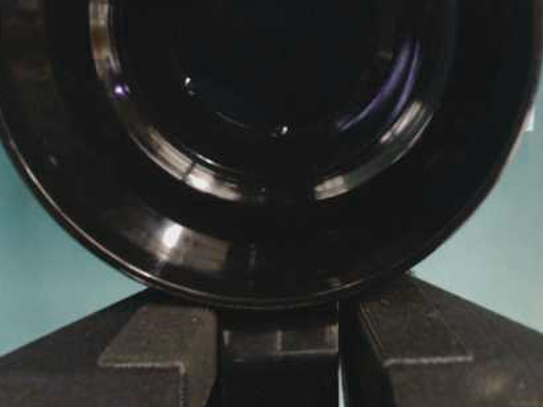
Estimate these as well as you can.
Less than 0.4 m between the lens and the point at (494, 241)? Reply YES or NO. YES
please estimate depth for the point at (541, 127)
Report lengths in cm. I'd estimate 18 cm.
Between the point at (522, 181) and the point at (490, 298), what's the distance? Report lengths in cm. They're about 3 cm apart.
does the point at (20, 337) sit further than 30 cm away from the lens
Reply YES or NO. NO
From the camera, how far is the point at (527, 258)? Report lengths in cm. Roughly 18 cm.
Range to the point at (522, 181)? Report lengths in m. I'd say 0.18 m.
